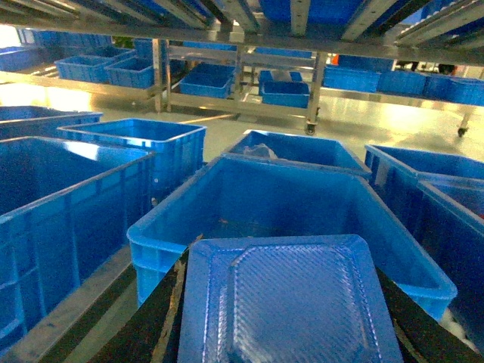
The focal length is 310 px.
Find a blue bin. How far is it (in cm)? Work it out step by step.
Location: (239, 313)
Opposite edges: (184, 299), (384, 299)
Apparent size = 384 - 184 = 200 px
Real size ≈ 4.4 cm
Distance from the camera = focal length * real size / apparent size = 310 * 4.4 / 200 = 6.8 cm
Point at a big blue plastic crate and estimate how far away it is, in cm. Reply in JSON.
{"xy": [72, 196], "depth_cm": 41.9}
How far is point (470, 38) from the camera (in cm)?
77.7
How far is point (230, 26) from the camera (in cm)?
98.1
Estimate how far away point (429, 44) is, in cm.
89.2
